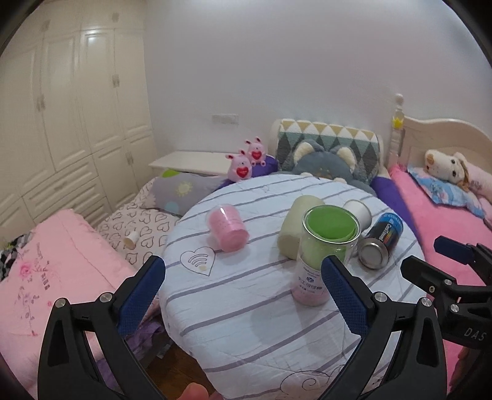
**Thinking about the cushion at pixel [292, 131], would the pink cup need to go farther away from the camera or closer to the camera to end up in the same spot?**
farther

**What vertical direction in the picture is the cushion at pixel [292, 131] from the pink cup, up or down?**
up

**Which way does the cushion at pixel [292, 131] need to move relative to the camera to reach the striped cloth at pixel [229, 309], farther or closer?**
closer

